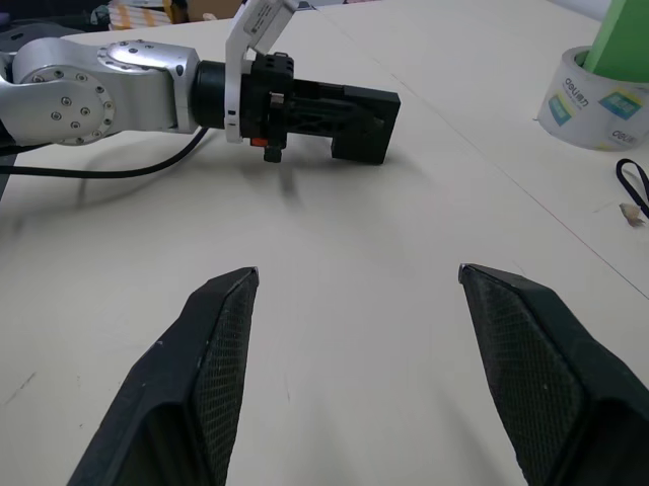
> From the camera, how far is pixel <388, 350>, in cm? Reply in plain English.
21 cm, roughly.
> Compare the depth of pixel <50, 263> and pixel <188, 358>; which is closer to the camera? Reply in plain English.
That would be pixel <188, 358>.
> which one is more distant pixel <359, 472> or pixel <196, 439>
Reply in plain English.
It would be pixel <359, 472>.
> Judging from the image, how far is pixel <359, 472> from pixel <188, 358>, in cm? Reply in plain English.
Somewhere around 13 cm.
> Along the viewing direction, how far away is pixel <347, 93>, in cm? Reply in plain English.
That's 28 cm.
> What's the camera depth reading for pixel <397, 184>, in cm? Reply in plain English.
Somewhere near 30 cm.
